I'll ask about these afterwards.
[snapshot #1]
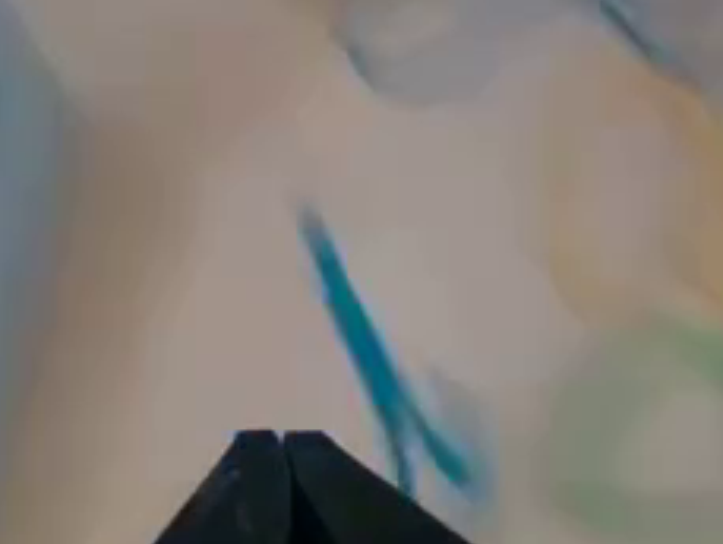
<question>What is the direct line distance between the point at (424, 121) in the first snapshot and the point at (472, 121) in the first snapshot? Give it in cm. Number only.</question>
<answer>1.4</answer>
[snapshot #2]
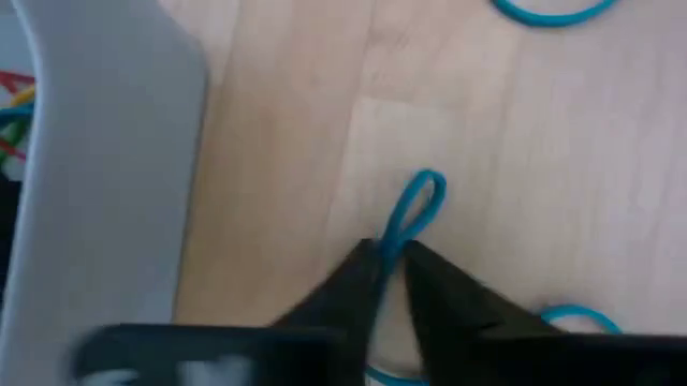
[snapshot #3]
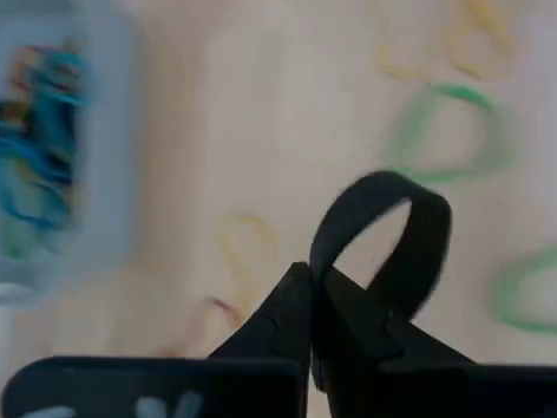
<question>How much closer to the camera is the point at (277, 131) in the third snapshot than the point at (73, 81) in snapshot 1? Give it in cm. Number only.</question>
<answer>10.7</answer>
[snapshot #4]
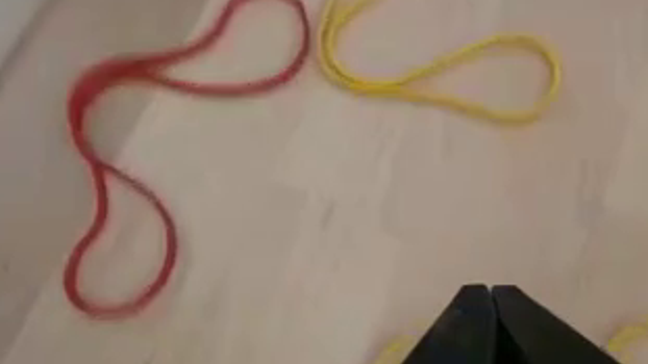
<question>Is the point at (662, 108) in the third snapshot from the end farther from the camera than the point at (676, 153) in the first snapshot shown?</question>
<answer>No.</answer>
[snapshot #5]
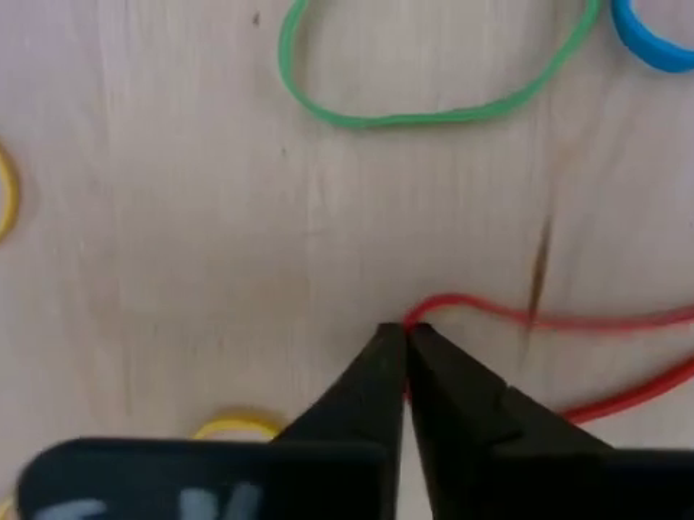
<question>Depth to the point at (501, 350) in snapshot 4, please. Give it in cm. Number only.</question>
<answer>8.3</answer>
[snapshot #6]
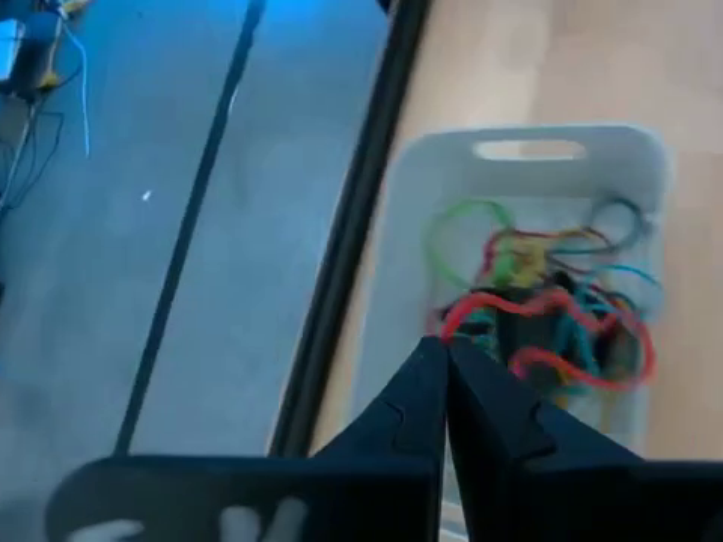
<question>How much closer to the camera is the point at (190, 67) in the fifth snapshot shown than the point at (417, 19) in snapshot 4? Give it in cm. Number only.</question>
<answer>12.6</answer>
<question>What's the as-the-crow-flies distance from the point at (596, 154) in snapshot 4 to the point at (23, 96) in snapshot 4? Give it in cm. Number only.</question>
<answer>17.5</answer>
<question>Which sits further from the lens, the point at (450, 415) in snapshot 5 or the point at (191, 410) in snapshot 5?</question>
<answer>point at (191, 410) in snapshot 5</answer>
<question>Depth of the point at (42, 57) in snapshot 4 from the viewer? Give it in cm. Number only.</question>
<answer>22.5</answer>
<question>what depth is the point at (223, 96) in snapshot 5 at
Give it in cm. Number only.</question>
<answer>8.7</answer>
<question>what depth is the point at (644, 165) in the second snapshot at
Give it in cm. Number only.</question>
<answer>7.9</answer>
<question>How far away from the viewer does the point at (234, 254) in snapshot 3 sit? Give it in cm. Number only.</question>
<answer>23.8</answer>
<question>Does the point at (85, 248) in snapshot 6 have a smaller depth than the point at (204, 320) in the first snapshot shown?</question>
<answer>No.</answer>
